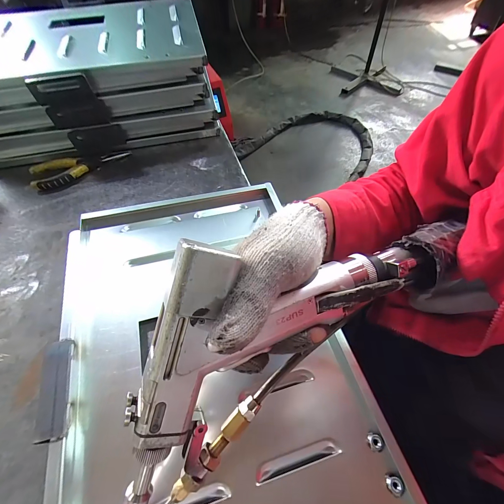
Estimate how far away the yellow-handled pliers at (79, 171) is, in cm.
43.8
